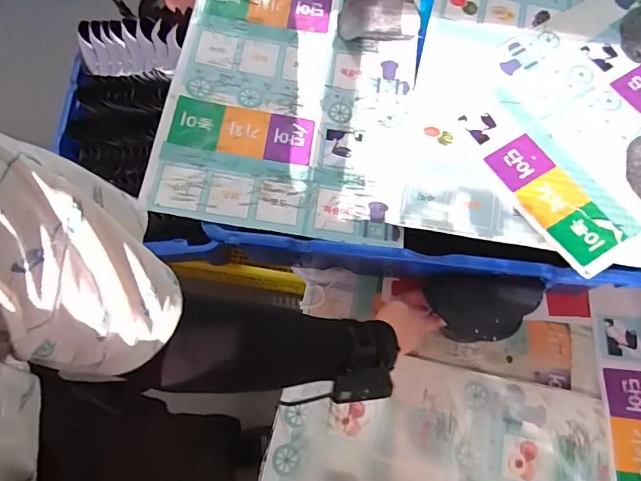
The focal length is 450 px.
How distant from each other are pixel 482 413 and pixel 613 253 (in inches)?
12.07

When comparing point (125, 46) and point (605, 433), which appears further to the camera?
point (125, 46)

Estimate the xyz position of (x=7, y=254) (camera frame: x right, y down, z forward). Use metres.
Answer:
(-0.164, 0.006, 0.257)

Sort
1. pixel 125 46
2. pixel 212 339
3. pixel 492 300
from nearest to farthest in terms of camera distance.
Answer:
pixel 212 339, pixel 492 300, pixel 125 46

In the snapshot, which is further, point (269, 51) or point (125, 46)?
point (125, 46)

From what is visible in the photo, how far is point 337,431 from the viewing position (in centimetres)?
69.2

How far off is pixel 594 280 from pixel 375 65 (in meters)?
0.485

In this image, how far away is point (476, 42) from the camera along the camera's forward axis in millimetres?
743

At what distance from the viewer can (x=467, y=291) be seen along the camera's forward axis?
2.122 ft

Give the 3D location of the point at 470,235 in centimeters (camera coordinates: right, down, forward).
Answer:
(22.4, -0.9, 64.6)

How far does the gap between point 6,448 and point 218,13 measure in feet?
2.346

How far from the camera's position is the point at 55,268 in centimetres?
28.5

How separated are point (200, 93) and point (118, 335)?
498 mm

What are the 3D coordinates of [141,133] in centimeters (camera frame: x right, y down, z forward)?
(-47.3, -29.3, 125.0)

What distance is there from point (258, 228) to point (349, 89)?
0.952ft

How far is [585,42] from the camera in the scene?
28.58 inches

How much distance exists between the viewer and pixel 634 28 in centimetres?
72.8

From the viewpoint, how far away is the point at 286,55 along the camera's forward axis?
2.515 ft

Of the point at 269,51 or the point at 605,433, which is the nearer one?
the point at 605,433

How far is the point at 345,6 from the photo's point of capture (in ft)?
2.534

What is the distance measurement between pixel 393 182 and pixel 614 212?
327 mm

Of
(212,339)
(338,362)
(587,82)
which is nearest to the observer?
(212,339)

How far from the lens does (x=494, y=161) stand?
0.675 m
